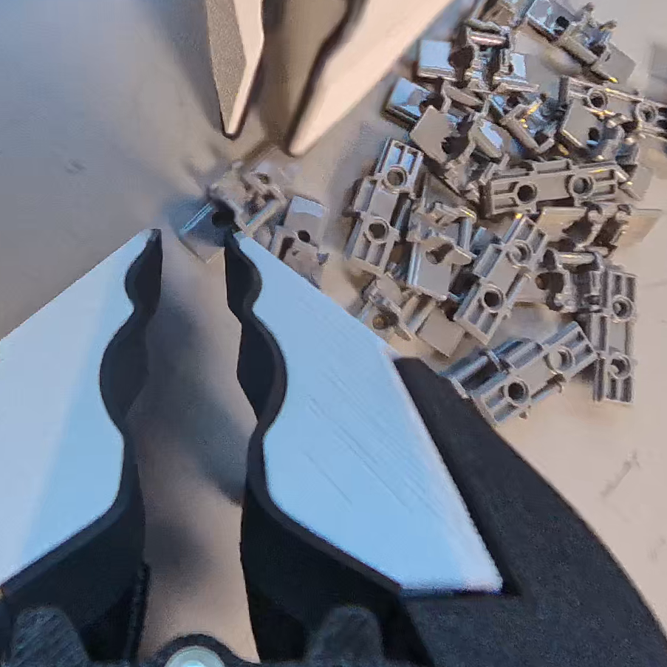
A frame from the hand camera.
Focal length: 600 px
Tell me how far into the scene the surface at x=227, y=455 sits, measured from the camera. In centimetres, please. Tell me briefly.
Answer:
The estimated depth of the surface at x=227, y=455 from the camera is 15.1cm.
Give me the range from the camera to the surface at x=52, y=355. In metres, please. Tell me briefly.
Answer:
The surface at x=52, y=355 is at a depth of 0.087m.
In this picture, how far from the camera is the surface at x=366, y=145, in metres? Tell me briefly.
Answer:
The surface at x=366, y=145 is at a depth of 0.173m.
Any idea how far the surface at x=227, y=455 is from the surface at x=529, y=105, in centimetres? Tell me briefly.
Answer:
Going straight from the surface at x=227, y=455 to the surface at x=529, y=105 covers 13.1cm.
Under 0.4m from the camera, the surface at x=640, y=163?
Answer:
yep
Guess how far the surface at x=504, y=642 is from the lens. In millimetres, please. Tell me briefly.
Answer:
Seen from the camera, the surface at x=504, y=642 lies at a depth of 66mm.
